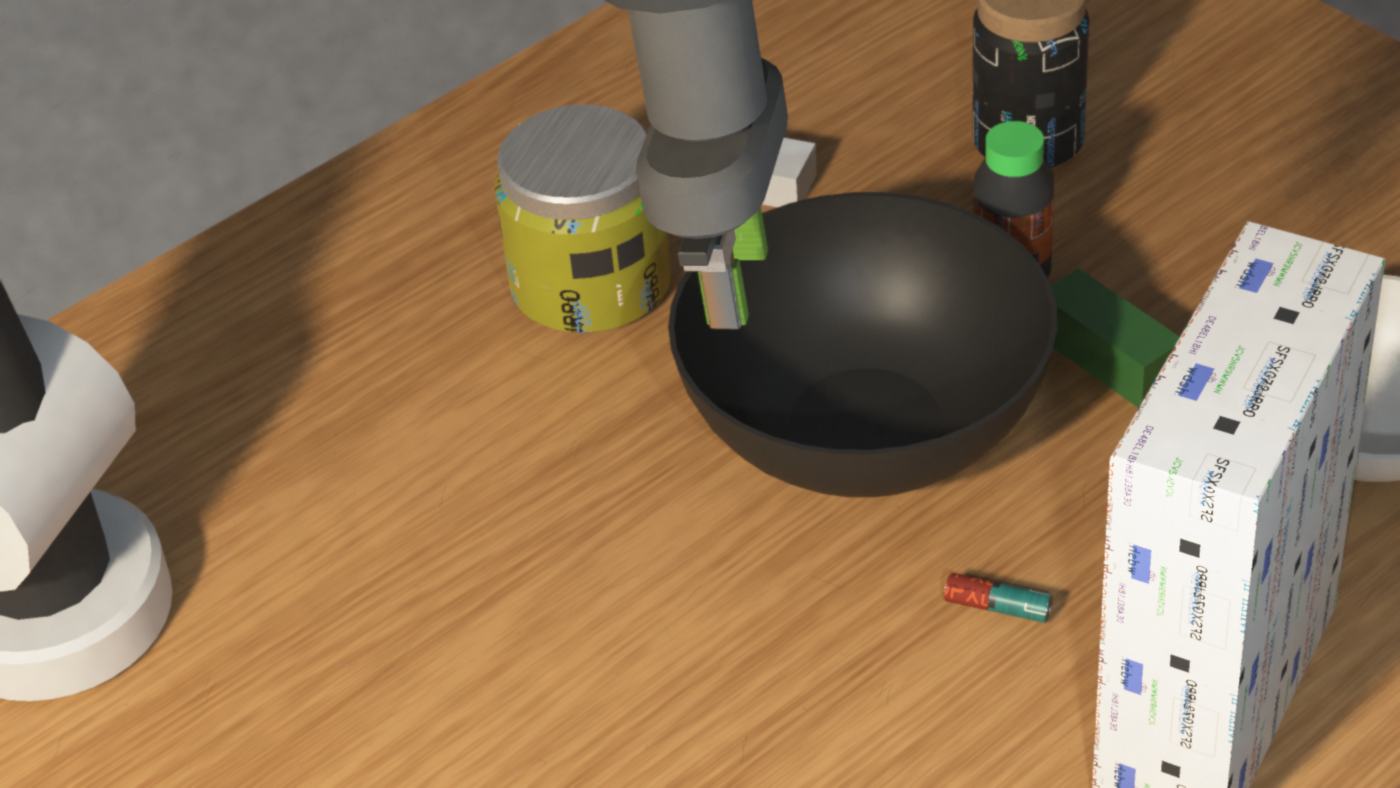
(1) Is the camera closer to the point at column 1133, row 731 than to the jar located at column 579, row 220?
Solution: Yes
(2) Camera-to-block located at column 1109, row 336 range?
Solution: 1.40 meters
(3) Which is closer to the camera if you compare the point at column 30, row 542 and the bottle located at column 1018, row 188?
Solution: The point at column 30, row 542
(4) What depth would a depth sensor at the camera report for the bowl located at column 871, row 344?
Solution: 1.44 meters
(5) How far off is the jar located at column 579, row 220 from the block located at column 1109, row 336?
Solution: 0.28 meters
(6) What's the range from the camera to the point at column 1037, row 345?
Solution: 1.37 meters
(7) What's the 3D distance the point at column 661, row 629 to the bowl located at column 871, row 344?
Solution: 0.22 meters
(8) How far away does the point at column 756, row 701 sit from the point where this was shot?
Solution: 1.28 meters
